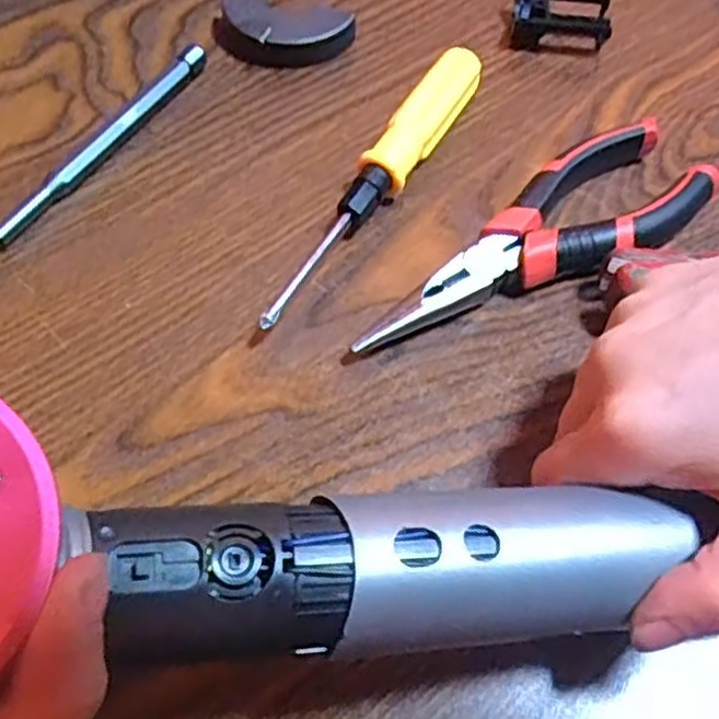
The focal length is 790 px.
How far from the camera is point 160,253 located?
0.989 ft

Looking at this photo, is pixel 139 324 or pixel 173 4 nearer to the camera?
pixel 139 324

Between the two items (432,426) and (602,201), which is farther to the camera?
(602,201)

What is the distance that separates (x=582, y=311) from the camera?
29.1 cm

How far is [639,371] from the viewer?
0.201 m

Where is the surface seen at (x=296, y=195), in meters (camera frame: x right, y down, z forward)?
(-0.025, -0.066, 0.318)

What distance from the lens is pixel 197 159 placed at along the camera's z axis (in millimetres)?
326

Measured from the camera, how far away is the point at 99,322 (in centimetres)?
28.4

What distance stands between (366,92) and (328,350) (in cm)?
13.4

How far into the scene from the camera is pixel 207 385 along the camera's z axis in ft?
0.892

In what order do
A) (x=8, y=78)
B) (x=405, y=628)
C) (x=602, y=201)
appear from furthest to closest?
1. (x=8, y=78)
2. (x=602, y=201)
3. (x=405, y=628)

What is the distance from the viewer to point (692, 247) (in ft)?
1.008

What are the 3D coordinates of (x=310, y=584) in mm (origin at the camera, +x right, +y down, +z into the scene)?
(-11, 50, 174)

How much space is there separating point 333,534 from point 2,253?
0.192m

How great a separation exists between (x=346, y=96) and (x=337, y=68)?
0.017 m

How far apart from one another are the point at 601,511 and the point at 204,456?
0.126 metres

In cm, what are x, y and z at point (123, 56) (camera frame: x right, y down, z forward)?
(-10.5, -13.5, 36.0)

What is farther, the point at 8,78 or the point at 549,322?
the point at 8,78

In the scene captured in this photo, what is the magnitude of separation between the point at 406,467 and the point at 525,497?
0.055 meters

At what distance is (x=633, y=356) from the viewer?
0.670 feet

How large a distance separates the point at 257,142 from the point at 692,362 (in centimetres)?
20.7

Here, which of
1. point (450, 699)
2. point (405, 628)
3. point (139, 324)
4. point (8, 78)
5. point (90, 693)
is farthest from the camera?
point (8, 78)

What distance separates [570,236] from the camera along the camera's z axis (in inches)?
11.36
